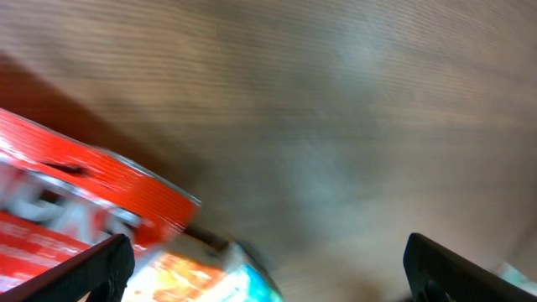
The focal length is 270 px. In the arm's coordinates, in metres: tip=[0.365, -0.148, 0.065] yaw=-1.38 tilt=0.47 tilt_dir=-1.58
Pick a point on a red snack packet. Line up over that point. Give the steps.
Red snack packet: pixel (80, 196)
Where the gripper would land: (206, 147)
Gap right in the picture ≈ -0.060 m
Gap up in the picture ≈ 0.002 m
Picture right, in the arm's axes = (cos(yaw), sin(yaw)) = (cos(-1.38), sin(-1.38)) = (0.190, -0.982)
Picture up, in the arm's axes = (-sin(yaw), cos(yaw)) = (0.982, 0.190)
Move = gap right × picture right + gap up × picture up = -0.060 × (0.190, -0.982) + 0.002 × (0.982, 0.190) = (-0.009, 0.059) m
New position = tip + move = (0.365, -0.148) + (-0.009, 0.059) = (0.356, -0.089) m
Distance to move = √((-0.009)² + 0.059²) = 0.060 m
Lined up already (within 0.02 m)? 0.060 ≥ 0.02, so no
